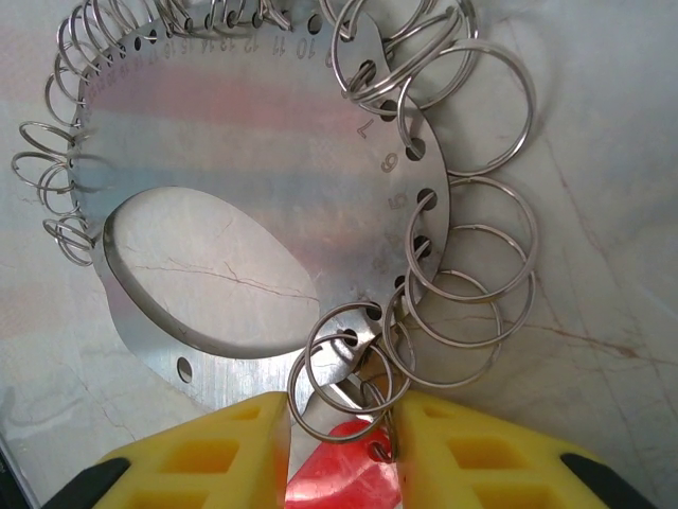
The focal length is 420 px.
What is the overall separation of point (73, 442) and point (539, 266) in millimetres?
272

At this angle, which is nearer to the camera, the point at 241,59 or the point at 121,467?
the point at 121,467

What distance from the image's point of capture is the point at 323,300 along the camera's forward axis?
0.10 m

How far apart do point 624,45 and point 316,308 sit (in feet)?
0.26

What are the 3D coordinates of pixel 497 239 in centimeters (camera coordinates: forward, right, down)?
(7.5, 3.0, -0.3)

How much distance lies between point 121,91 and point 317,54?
0.09 m

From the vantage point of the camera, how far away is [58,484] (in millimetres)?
269

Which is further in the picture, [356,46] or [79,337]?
[79,337]

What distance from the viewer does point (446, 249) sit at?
0.269ft

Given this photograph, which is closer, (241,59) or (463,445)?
(463,445)

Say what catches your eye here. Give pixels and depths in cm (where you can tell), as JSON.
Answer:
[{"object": "keyring", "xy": [265, 180]}, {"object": "small silver key", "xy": [354, 390], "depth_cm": 10.0}]

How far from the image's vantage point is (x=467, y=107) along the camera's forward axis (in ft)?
0.25

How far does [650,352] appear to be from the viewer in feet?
0.21

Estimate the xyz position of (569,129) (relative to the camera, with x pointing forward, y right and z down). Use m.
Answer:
(0.066, 0.038, -0.020)

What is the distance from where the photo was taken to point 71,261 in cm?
20.4

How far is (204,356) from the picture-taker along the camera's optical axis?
13.9 centimetres

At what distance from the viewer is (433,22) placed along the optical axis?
77 millimetres

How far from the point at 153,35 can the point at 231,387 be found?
0.12 m
